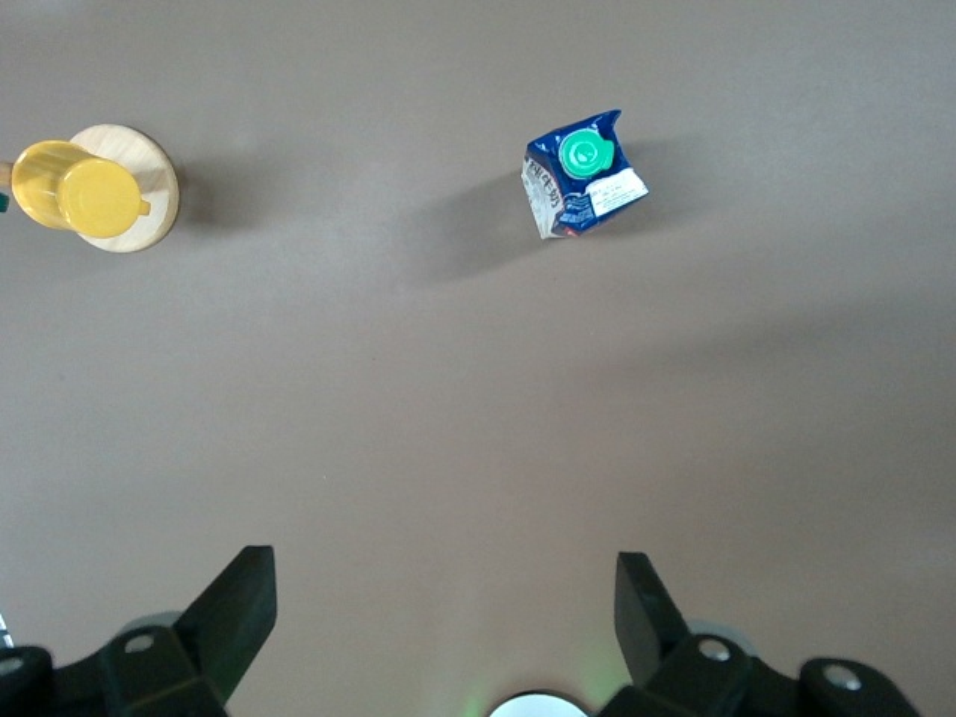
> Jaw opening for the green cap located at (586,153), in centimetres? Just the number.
3.6
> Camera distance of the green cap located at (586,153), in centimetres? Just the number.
40.1
